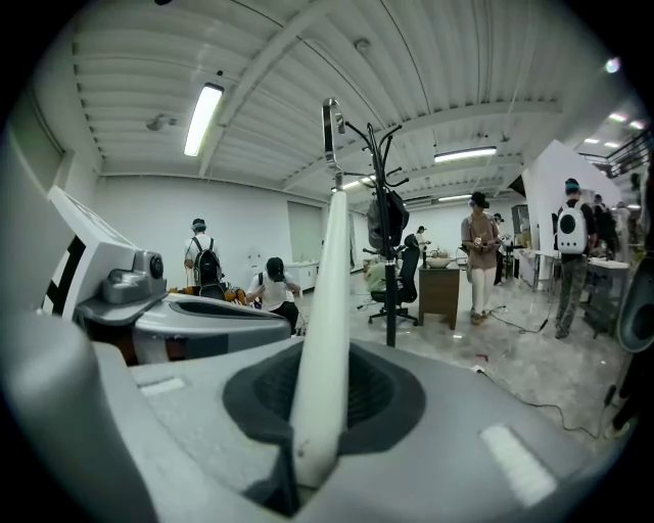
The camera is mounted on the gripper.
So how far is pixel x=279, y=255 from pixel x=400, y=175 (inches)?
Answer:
152.0 in.
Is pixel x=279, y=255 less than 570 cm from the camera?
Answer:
Yes.
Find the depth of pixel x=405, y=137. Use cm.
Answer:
211.6 cm.
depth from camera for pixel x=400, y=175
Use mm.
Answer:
3651 mm.
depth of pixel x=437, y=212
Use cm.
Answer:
476.4 cm.
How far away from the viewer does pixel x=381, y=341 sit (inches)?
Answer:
64.6 in.
